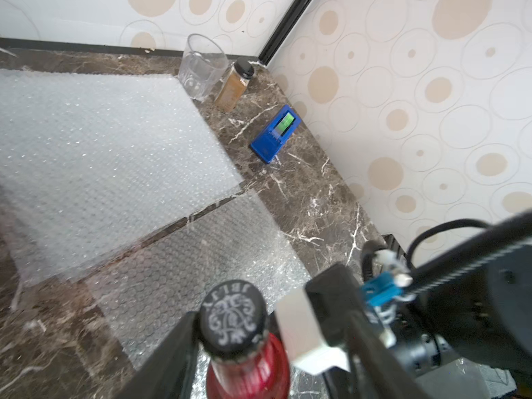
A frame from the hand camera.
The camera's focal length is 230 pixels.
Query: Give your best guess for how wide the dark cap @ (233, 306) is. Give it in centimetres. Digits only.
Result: 2.5
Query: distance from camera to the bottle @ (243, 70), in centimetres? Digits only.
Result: 47.0
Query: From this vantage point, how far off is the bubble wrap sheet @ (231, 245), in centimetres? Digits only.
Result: 39.6
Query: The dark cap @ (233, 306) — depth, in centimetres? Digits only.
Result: 8.7
